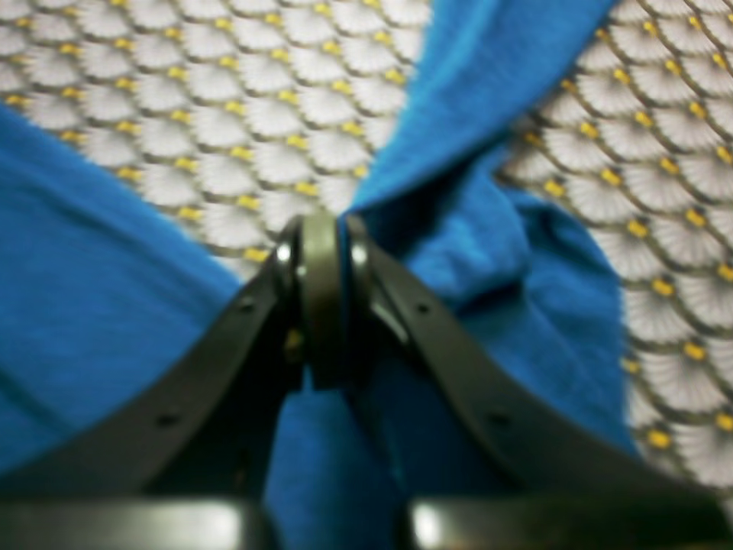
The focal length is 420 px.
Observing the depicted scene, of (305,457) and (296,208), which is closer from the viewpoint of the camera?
(305,457)

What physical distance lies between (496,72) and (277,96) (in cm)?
10.8

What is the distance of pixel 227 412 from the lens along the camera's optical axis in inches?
2.55

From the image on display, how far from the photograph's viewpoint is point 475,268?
6.18 inches

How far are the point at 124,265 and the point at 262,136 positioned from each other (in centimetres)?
8.8

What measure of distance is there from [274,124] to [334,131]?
0.097 feet

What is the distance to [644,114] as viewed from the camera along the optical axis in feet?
0.695

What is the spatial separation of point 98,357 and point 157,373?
0.025 m

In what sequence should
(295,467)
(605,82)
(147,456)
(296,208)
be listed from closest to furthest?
(147,456)
(295,467)
(296,208)
(605,82)

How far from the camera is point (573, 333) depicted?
16.0 cm

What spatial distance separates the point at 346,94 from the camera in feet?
0.691

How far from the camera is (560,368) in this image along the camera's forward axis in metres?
0.154

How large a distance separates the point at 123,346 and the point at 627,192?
227 millimetres

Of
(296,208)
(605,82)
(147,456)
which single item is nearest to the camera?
(147,456)

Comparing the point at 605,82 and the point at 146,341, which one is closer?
the point at 146,341

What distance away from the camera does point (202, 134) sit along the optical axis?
20.1 centimetres

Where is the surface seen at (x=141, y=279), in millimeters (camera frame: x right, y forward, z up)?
(-94, 168, -2)

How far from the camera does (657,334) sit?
17.7cm

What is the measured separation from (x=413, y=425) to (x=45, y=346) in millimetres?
160

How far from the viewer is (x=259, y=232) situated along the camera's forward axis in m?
0.186

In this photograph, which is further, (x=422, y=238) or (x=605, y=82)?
(x=605, y=82)

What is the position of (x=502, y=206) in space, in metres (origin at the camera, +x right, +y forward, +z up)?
(0.053, 0.168, 0.027)

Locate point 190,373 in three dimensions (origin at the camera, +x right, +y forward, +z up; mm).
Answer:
(-29, 67, -16)
